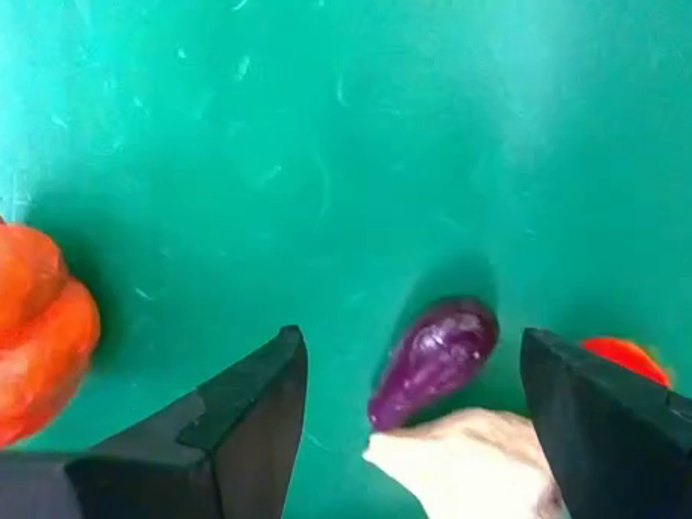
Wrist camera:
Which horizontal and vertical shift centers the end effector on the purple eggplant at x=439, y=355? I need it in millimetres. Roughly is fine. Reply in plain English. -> I'd say 11 millimeters right and 23 millimeters down.
